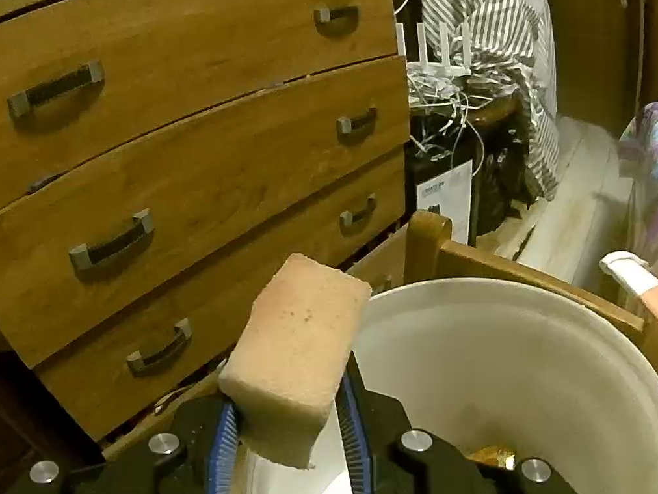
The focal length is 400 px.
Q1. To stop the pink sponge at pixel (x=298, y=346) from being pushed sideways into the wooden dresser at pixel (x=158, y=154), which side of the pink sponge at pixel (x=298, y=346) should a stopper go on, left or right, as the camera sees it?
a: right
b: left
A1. b

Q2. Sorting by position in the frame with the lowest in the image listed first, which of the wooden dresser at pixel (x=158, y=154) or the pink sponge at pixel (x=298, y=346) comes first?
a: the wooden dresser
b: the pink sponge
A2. b

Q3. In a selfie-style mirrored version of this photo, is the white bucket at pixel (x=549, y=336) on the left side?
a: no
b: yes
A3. b

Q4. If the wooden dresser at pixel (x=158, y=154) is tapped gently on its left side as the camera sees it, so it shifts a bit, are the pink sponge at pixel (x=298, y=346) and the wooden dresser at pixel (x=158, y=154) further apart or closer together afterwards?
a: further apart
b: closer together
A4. b

